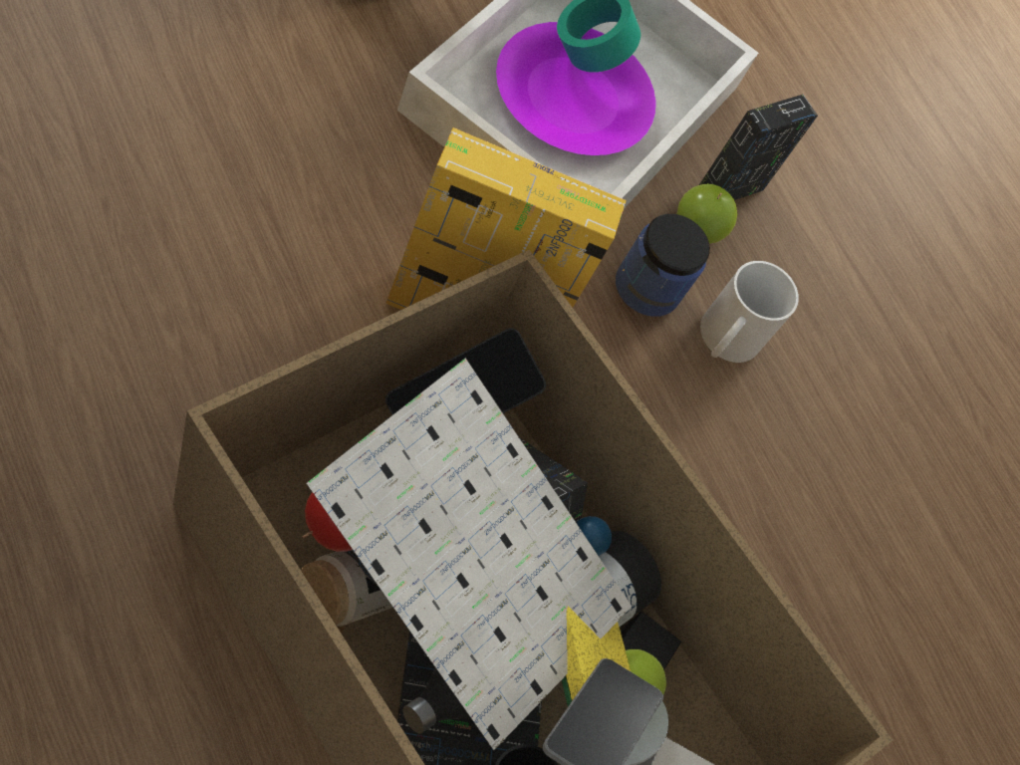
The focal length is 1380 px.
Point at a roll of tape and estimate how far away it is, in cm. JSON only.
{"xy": [605, 46], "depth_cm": 179.1}
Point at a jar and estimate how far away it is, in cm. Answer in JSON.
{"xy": [662, 265], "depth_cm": 162.8}
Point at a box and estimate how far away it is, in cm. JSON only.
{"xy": [503, 222], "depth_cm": 143.6}
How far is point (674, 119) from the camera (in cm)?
188.0
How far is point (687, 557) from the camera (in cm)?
142.8
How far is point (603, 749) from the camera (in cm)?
122.5
